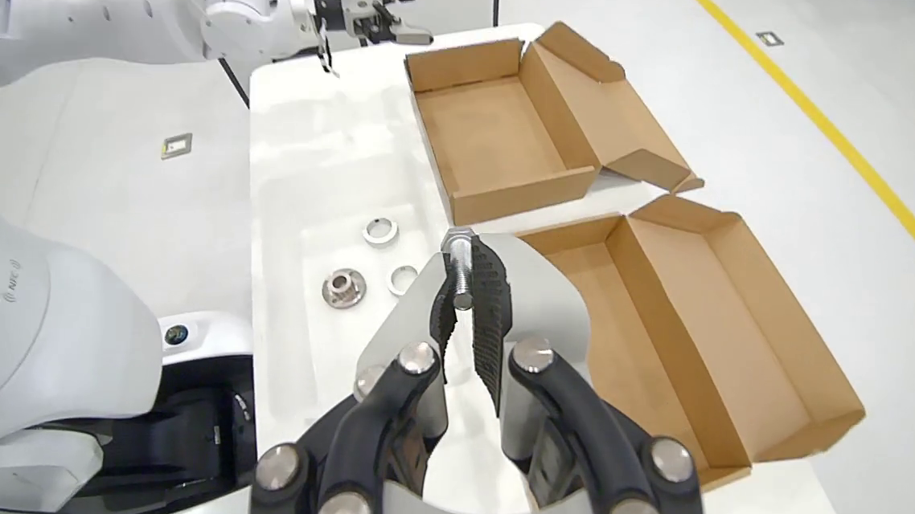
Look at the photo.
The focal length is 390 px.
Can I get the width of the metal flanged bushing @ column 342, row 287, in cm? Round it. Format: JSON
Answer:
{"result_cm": 5}
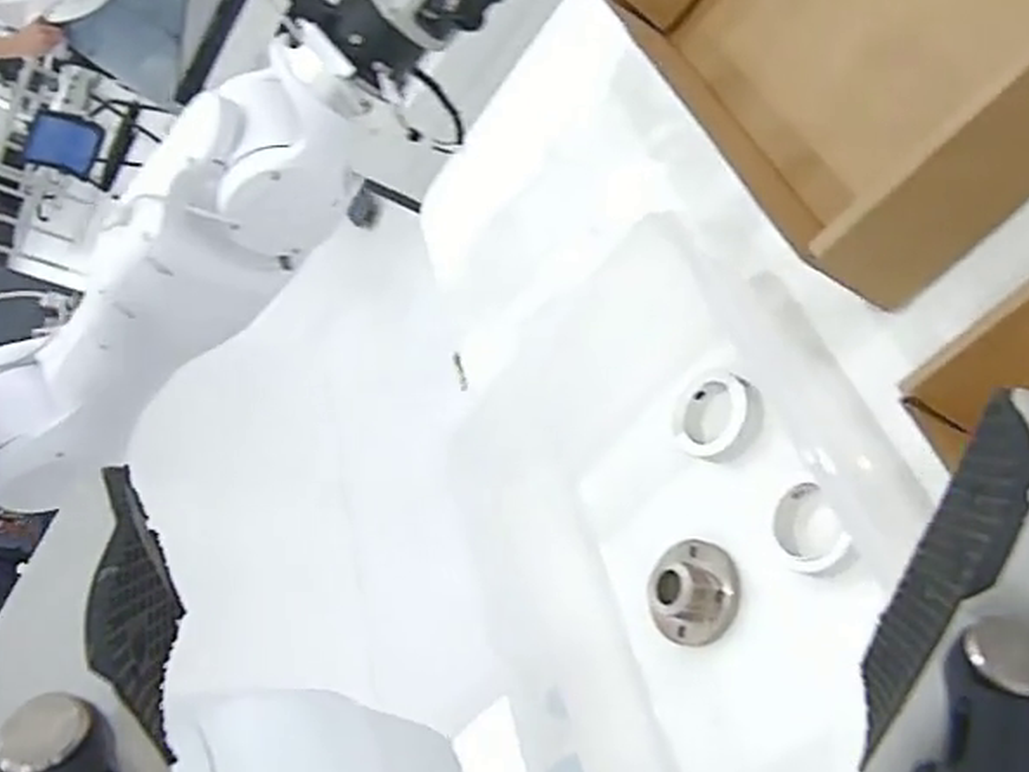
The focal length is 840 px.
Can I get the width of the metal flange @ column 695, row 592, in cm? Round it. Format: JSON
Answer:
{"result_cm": 5}
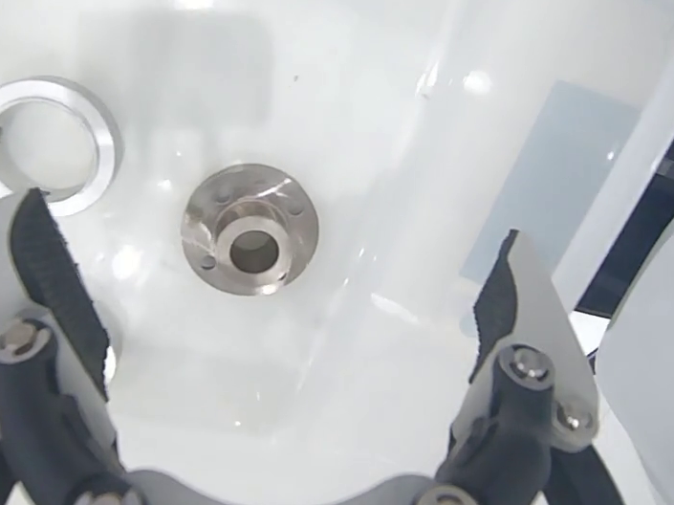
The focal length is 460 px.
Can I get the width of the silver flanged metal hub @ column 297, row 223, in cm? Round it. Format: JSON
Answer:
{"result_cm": 6}
